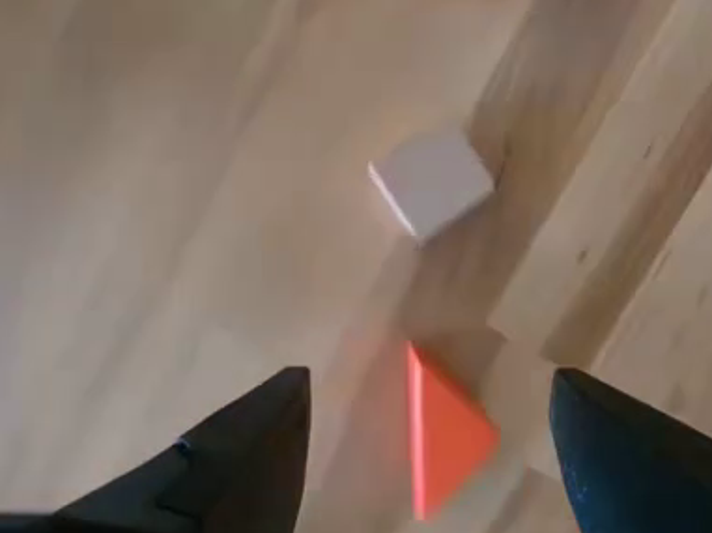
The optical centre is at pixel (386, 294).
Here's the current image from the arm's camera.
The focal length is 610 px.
[request] camera frame (x right, y down, z forward): where is the red wedge relative to the fingertip point, in millimetres?
[reply] (9, 29, 98)
